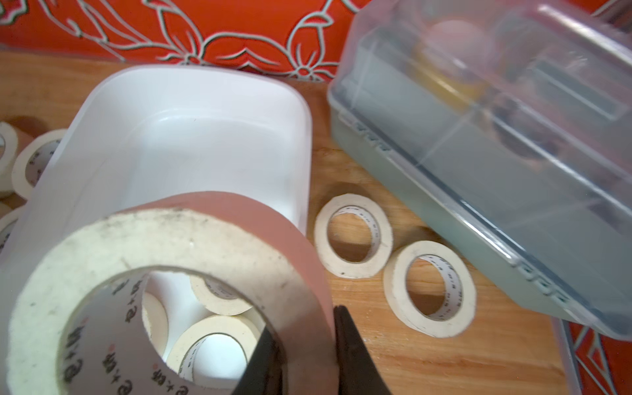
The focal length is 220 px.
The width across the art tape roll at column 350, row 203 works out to 117 mm.
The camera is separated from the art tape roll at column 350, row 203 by 342 mm.
